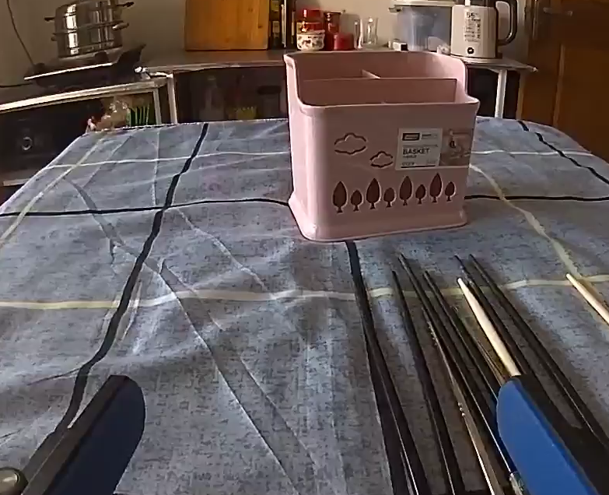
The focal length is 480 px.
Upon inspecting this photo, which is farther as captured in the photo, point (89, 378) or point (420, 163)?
point (420, 163)

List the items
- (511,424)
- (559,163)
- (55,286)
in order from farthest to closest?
1. (559,163)
2. (55,286)
3. (511,424)

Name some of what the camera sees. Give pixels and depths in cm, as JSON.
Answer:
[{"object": "blue checked cloth", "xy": [173, 325], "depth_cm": 28.8}, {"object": "pink utensil basket", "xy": [381, 154], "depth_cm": 36.2}]

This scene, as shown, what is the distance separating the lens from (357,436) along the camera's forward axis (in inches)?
8.43

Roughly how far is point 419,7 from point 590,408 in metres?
1.511

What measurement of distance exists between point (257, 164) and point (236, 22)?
1265 mm

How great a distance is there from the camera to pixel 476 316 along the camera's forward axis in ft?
0.948

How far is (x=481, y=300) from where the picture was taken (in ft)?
0.991

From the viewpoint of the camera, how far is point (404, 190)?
1.258 ft

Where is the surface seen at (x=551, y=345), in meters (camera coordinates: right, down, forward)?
(0.150, 0.060, 0.261)

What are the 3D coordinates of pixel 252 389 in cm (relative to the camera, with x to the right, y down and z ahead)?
(-2.8, 7.4, 24.3)

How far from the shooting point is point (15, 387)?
23.4 centimetres

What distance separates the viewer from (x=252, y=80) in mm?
1634

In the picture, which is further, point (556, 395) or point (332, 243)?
point (332, 243)

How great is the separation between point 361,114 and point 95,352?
245mm

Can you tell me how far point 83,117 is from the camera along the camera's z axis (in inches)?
56.78

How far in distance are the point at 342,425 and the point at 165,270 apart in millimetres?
187

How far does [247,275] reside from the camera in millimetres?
333
